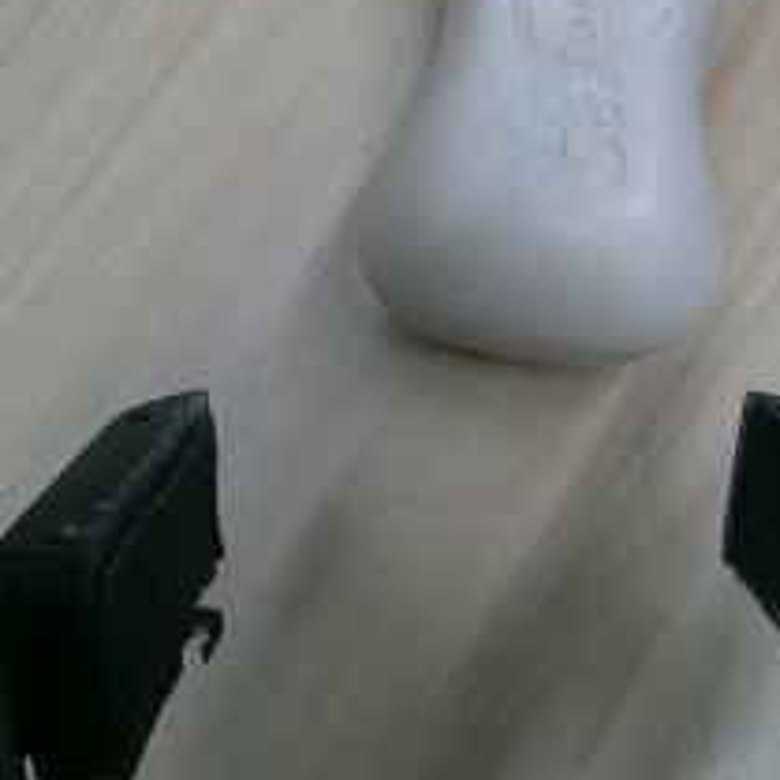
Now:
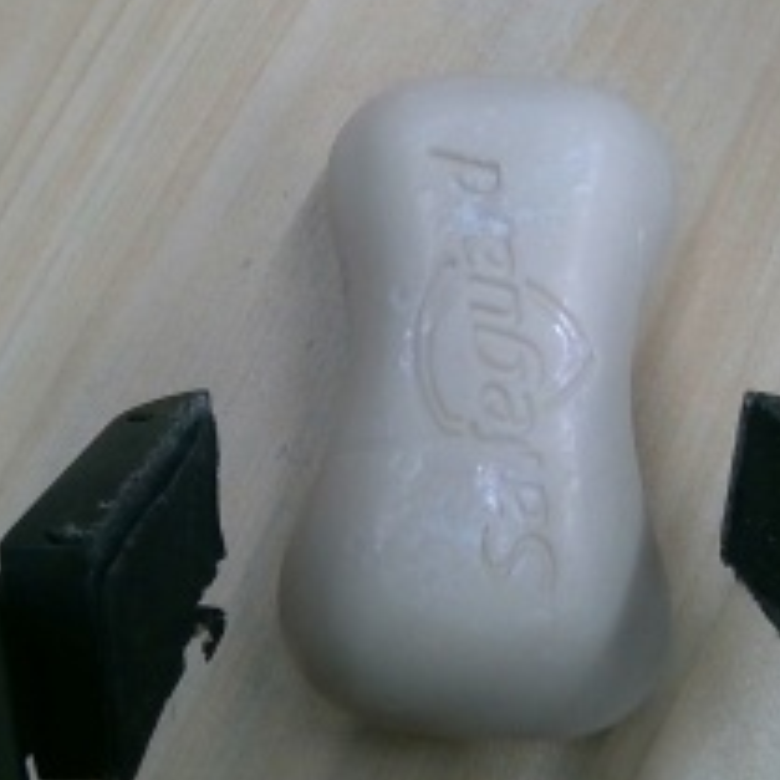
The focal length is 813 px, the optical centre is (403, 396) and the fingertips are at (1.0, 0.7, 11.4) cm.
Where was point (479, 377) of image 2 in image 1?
[569, 14]
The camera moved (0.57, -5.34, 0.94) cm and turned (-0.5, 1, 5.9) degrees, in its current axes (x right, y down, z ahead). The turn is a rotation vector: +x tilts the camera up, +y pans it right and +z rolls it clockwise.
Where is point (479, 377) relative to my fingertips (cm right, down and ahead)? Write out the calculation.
In image 1: (569, 14)
Lens distortion: small
Without the rotation = (569, 14) rotated by (0.5, -1, -5.9) degrees = (514, -8)
Disparity in y = -8 - 377 = -385 px
Pixels from centre = -8 - 396 = -404 px
Depth = (focal length · move down - pixels from centre · move ahead) / disparity = (813 · (-5.34) - (-404) · 0.94) / (-385) = (-4341.42 - (-379.76)) / (-385) = -3961.66 / (-385) = 10.3 cm
Right of the camera = (x - centre x) · depth / focal length = (479 - 403) · 10.3 / 813 = 1.0 cm
Down from the camera = (y - centre y) · depth / focal length = (377 - 396) · 10.3 / 813 = -0.2 cm
Offset = (right, down, depth) - fingertips = (1.0, -0.2, 10.3) - (1.0, 0.7, 11.4) = (0.0, -0.9, -1.1) cm
Would the fingertips close on that exact spot? maybe
